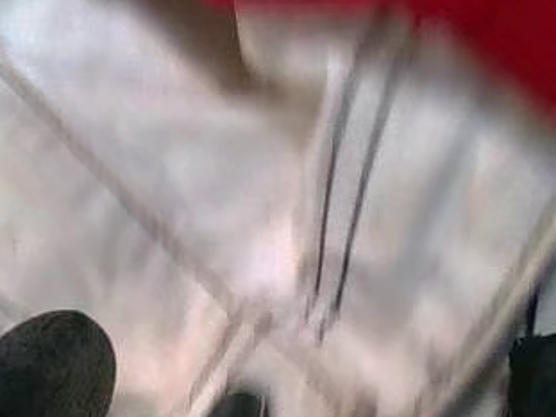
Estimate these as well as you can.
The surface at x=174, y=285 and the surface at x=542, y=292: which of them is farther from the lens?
surface at x=174, y=285
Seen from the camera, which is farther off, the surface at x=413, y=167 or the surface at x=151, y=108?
surface at x=151, y=108
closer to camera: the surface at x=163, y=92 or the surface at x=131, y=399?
surface at x=131, y=399
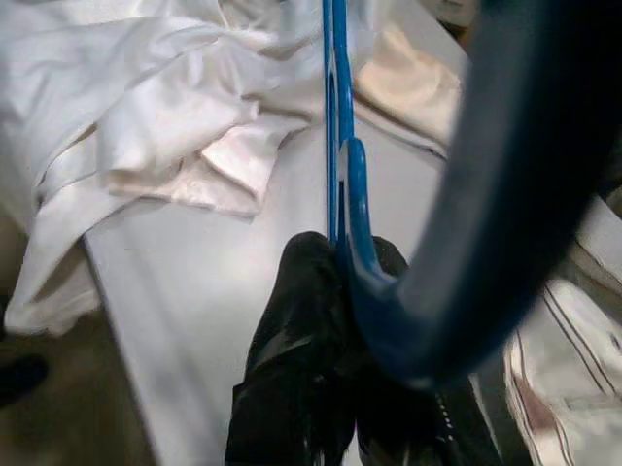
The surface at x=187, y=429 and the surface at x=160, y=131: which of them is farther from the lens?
surface at x=160, y=131
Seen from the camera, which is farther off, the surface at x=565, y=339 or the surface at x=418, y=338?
surface at x=565, y=339
